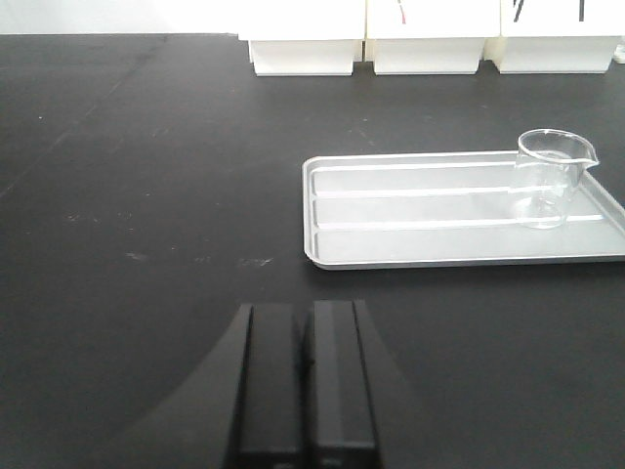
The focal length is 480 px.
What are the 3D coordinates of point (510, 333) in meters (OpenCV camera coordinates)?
(0.123, 0.071, 0.289)

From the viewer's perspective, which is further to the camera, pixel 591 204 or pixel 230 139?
pixel 230 139

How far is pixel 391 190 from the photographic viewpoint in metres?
0.412

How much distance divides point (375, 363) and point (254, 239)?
27.4 cm

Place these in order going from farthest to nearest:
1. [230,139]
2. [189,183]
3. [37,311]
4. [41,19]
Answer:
[41,19] > [230,139] > [189,183] > [37,311]

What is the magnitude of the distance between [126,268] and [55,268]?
5.2 cm

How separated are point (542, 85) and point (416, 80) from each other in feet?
0.498

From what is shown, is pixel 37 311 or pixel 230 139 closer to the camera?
pixel 37 311

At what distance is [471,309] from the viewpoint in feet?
1.001

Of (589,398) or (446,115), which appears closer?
(589,398)

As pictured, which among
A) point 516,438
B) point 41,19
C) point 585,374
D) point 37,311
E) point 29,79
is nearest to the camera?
point 516,438

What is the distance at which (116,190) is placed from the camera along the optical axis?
0.427m

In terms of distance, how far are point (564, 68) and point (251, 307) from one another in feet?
2.087

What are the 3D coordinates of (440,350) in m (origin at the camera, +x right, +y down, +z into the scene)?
(0.079, 0.079, 0.281)

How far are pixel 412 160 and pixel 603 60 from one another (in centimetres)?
34.0

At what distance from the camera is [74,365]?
0.277m

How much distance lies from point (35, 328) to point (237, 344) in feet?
0.842

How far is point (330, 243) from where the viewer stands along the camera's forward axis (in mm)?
358

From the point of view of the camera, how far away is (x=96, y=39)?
0.831 meters

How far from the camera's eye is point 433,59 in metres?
0.613

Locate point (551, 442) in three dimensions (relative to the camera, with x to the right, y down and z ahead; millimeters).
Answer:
(120, 111, 236)

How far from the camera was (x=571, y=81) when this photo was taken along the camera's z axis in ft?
1.995

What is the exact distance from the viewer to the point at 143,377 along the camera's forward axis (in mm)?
270
